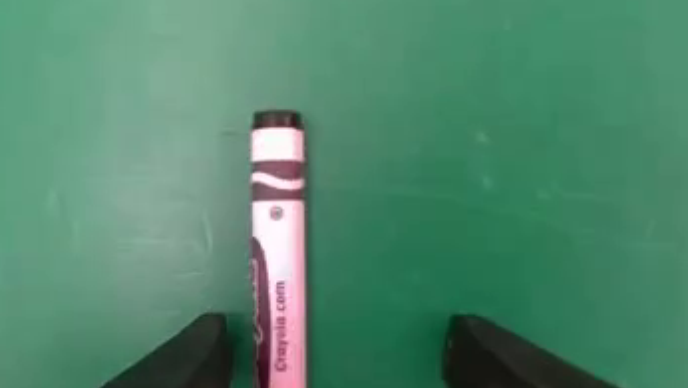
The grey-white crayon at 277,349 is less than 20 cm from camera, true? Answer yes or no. yes
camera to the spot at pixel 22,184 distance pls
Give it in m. approx. 0.111 m
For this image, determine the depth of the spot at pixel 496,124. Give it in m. approx. 0.119 m
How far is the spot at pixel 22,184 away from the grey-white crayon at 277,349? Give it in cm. approx. 5.5 cm
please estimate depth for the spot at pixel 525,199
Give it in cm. approx. 11.8 cm
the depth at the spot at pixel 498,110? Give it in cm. approx. 11.9 cm
